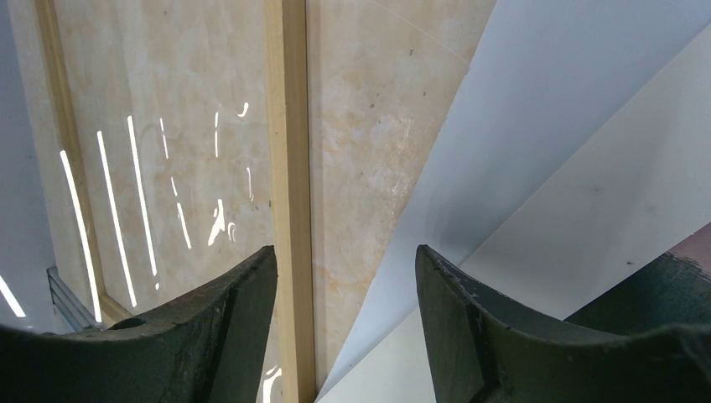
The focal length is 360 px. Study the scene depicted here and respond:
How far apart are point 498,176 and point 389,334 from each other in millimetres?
95

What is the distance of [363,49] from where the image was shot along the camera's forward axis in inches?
6.41

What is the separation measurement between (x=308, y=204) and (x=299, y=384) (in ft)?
0.363

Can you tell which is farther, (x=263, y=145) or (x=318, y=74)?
(x=263, y=145)

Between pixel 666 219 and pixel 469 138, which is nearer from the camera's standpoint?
pixel 666 219

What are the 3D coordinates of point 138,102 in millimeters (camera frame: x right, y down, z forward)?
(-189, -88, 312)

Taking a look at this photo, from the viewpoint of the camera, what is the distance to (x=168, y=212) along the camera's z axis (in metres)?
0.317

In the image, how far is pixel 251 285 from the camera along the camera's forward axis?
0.109 m

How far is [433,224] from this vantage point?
156 millimetres

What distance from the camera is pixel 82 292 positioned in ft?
1.798

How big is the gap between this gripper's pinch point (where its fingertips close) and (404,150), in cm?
5.2

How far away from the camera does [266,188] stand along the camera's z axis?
0.734 feet

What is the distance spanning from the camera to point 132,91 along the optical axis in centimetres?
31.7

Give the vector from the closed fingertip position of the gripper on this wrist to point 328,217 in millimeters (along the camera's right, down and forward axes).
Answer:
(-11, -13, 47)

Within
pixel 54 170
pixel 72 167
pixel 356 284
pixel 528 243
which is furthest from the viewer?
pixel 54 170

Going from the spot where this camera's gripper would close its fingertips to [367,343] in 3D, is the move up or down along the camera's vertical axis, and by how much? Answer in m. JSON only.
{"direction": "down", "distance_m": 0.054}

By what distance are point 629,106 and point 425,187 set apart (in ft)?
0.244

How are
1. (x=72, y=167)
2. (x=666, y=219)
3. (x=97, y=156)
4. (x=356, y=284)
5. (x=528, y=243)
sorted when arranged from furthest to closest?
(x=72, y=167) > (x=97, y=156) > (x=356, y=284) > (x=528, y=243) > (x=666, y=219)

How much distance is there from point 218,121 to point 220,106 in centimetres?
1.0

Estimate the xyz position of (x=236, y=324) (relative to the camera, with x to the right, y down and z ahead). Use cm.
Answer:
(-3.1, 3.2, 9.5)

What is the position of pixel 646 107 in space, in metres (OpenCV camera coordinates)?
(0.084, -0.028, 0.104)

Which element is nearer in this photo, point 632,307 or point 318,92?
point 632,307

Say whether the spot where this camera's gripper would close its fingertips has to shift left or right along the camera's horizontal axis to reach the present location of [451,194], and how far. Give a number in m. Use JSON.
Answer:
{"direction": "right", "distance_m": 0.043}

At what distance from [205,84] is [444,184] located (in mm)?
183

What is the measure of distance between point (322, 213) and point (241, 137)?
7.9cm

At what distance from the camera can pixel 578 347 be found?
0.044 metres

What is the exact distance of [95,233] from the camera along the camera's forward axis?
18.14 inches
